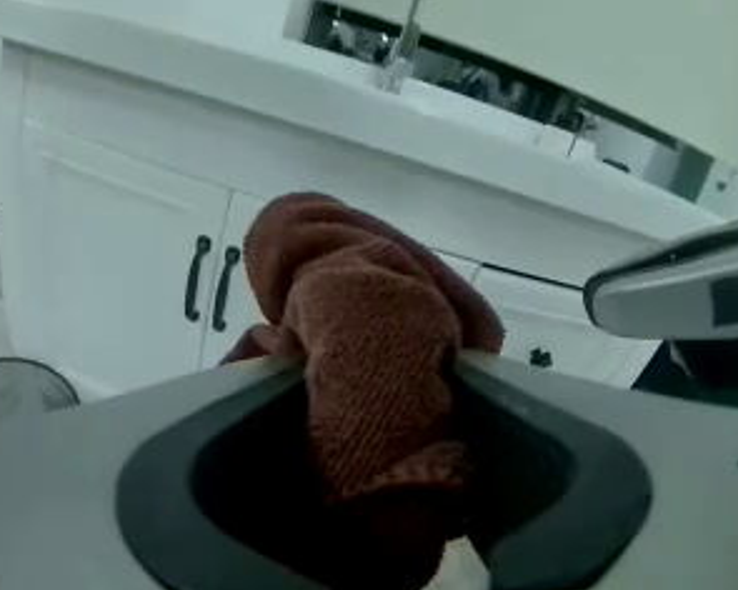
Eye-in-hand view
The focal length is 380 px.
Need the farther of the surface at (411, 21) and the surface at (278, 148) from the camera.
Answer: the surface at (411, 21)
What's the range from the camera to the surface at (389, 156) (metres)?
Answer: around 0.358 meters
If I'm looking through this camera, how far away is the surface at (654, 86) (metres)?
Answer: around 0.855 meters
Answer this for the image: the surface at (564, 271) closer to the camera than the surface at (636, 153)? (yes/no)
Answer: yes
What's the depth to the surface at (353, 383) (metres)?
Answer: around 0.087 meters
